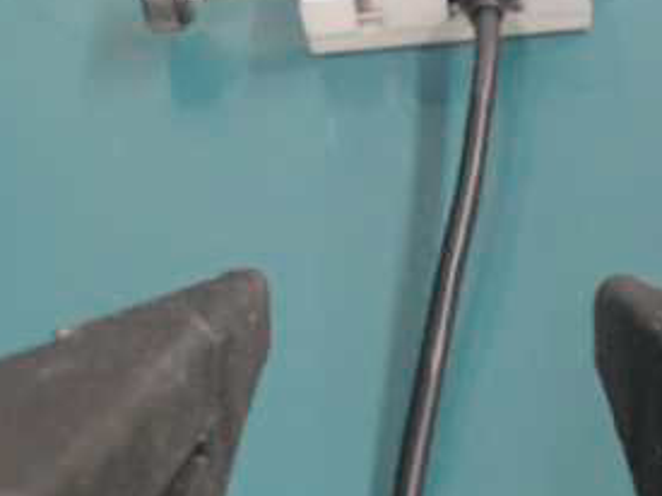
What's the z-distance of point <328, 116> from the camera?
33.9 centimetres

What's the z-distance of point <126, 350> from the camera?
11.4 centimetres

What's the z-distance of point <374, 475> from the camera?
29.0 centimetres

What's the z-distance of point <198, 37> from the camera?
35.7 centimetres

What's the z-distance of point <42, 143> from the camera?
34.6 centimetres

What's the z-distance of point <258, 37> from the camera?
35.5 centimetres

